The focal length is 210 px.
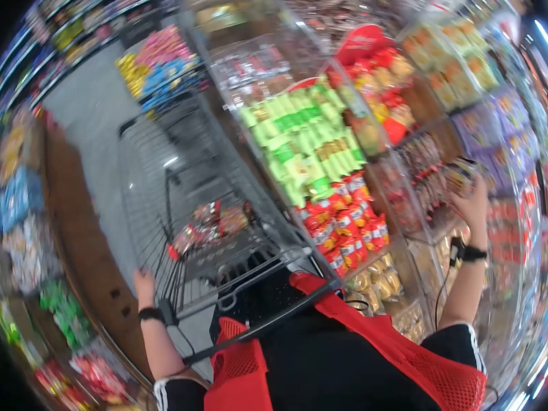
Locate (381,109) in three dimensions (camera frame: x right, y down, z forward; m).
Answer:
(0.291, -0.262, 0.477)

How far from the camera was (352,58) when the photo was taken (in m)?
0.498

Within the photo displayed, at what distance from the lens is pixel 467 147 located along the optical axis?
0.440 metres

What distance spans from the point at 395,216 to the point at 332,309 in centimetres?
41.2

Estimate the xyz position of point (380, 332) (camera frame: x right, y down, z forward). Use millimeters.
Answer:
(177, 221, 277)

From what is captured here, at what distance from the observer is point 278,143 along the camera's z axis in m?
0.516

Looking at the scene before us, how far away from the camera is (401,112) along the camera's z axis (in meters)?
0.520

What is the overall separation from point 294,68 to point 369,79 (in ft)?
1.106

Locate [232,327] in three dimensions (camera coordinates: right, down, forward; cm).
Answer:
(-10.8, 30.3, 45.2)

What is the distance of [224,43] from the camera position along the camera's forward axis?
921mm

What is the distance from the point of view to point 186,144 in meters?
1.235

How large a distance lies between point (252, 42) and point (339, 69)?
43.2cm

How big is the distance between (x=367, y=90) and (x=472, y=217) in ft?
1.369

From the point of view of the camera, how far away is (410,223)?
588 millimetres

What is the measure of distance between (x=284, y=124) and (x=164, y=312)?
23.07 inches

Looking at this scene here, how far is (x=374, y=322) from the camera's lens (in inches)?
12.52

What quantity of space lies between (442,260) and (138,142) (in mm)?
1262

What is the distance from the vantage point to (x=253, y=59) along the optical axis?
66.9 cm
